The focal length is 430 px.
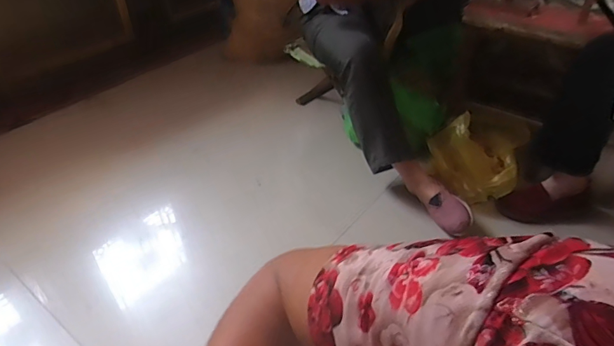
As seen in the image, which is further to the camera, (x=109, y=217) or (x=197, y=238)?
(x=197, y=238)

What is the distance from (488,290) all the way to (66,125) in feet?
7.06

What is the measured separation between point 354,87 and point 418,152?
28.6 centimetres

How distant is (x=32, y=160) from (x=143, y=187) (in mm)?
588

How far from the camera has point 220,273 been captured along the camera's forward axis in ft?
8.97

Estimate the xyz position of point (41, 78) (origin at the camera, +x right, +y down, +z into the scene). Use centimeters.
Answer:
(-109.2, -38.8, 178.0)

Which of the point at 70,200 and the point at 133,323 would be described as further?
the point at 133,323

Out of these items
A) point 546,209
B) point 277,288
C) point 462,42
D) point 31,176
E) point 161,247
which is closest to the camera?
point 277,288

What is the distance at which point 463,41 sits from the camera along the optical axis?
1.42 metres

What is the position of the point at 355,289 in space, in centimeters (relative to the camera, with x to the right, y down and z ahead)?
(2.9, 7.0, 26.0)

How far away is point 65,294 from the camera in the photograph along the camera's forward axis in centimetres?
229.4

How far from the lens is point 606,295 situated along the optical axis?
147 mm

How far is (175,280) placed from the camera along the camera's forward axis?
2.68 meters

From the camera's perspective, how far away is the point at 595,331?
141 mm

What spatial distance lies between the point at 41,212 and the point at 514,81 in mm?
2088

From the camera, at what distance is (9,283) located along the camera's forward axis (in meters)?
2.06

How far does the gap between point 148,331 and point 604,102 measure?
260.9 centimetres

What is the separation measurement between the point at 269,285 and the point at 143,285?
250.5cm

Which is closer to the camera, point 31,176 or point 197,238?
point 31,176

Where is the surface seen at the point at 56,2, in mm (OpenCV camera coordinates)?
(-979, -664, 1689)

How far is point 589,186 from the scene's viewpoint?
3.785 feet

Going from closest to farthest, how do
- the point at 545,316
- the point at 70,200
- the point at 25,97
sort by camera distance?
the point at 545,316 → the point at 25,97 → the point at 70,200

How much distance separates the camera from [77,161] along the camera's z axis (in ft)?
6.90
